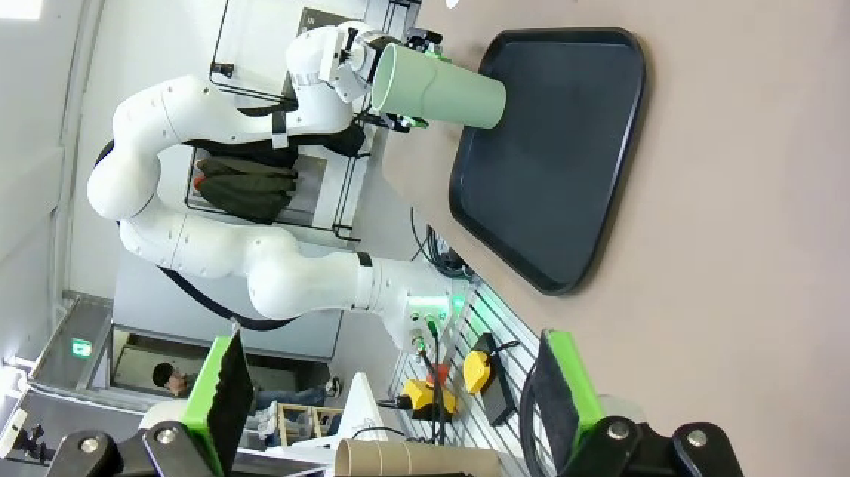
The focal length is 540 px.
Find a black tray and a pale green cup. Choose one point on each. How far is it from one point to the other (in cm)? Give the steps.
Black tray: pixel (532, 188), depth ~ 57.7 cm
Pale green cup: pixel (421, 85), depth ~ 62.4 cm
Offset in the image plane ~ 17.1 cm
Depth offset = 62.4 - 57.7 = 4.7 cm
Straight-line distance = sqrt(offset in the image plane**2 + depth offset**2) = sqrt(17.1**2 + 4.7**2) = 17.7 cm
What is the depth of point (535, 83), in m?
0.608
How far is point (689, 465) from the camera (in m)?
0.081
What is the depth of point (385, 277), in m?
0.994
